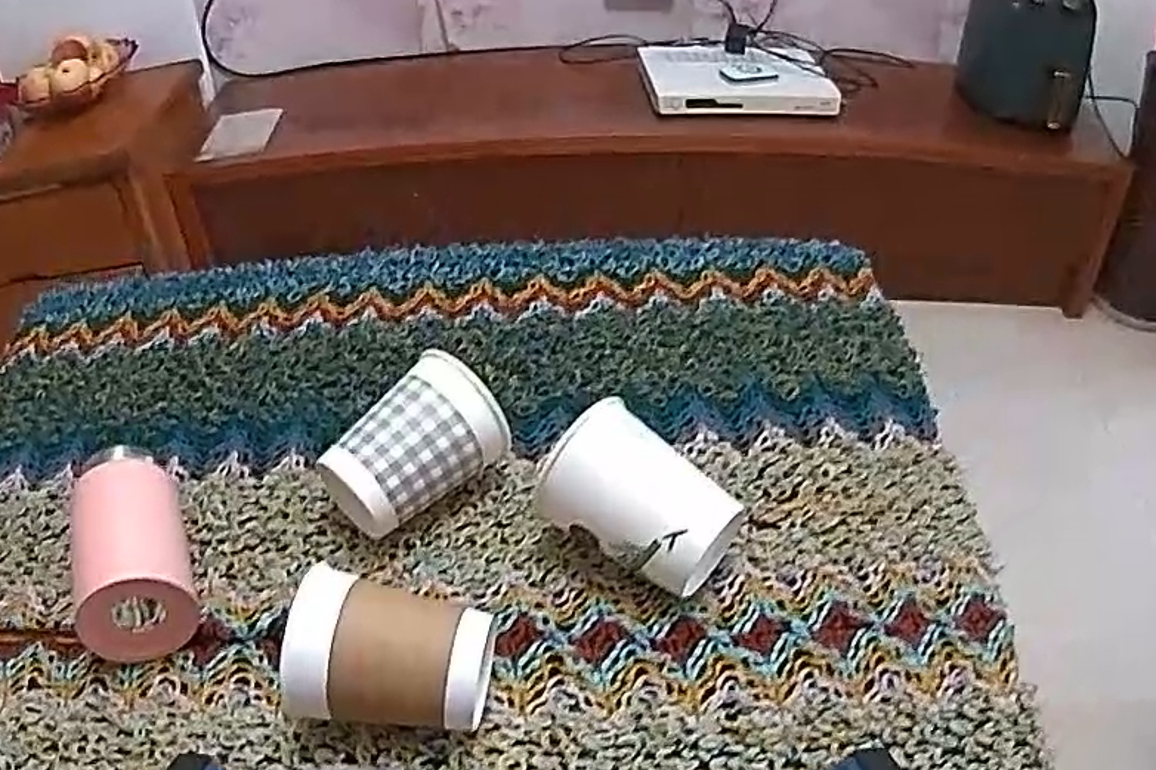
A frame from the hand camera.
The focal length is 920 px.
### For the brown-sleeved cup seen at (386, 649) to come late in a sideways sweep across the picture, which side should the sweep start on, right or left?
right

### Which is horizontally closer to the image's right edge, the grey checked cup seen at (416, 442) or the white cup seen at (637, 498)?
the white cup

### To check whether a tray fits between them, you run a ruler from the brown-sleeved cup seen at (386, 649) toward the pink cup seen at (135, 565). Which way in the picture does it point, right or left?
left

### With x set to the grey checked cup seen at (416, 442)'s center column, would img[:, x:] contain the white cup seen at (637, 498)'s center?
yes

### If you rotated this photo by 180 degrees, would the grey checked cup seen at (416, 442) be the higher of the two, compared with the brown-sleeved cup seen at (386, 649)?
no

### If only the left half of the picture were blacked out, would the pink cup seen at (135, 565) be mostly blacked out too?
yes

